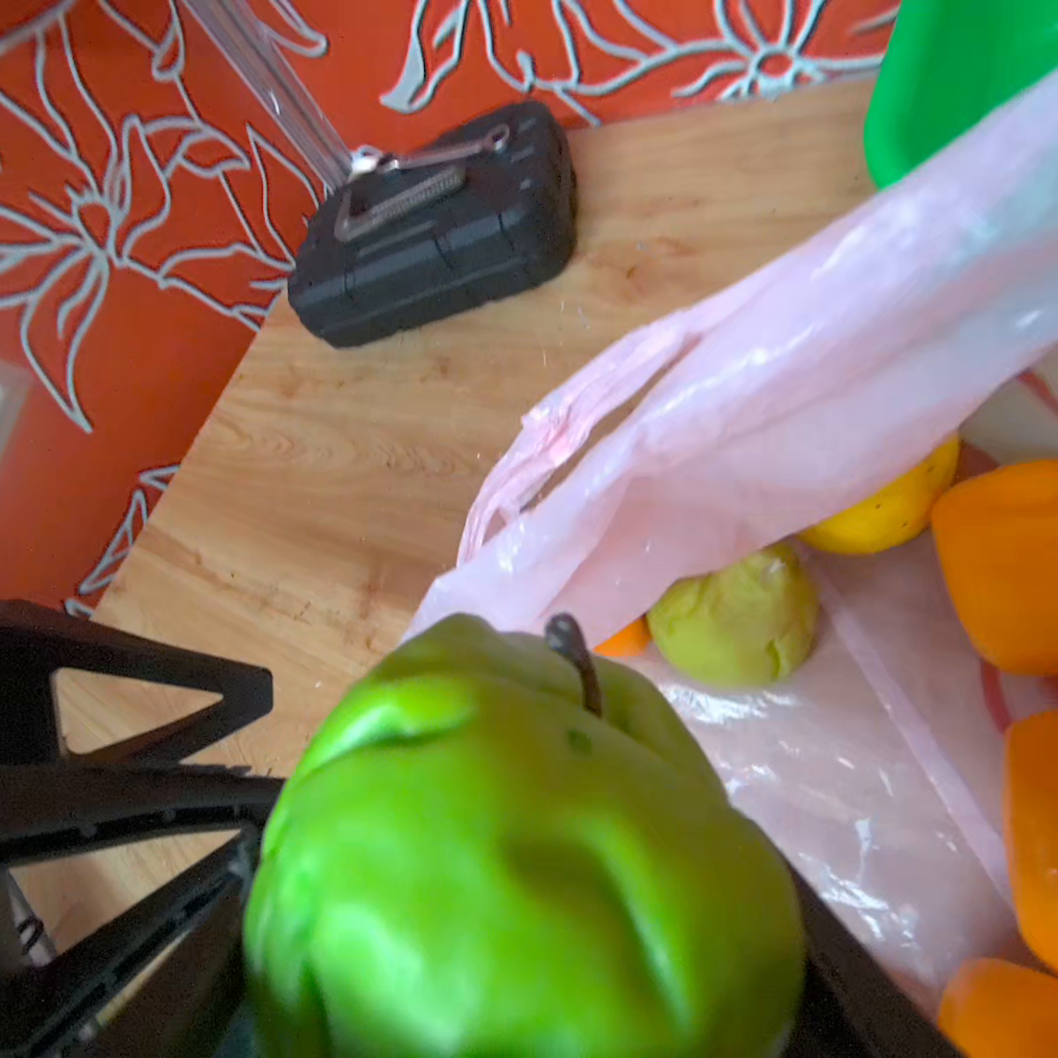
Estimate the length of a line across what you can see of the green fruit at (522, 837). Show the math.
Physical span ≈ 5.9 cm
Edge pixels: (264, 837), (764, 837)
Span in pixels = 764 - 264 = 500 px
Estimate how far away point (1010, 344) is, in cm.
12.1
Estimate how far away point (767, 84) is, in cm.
46.5
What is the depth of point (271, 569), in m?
0.472
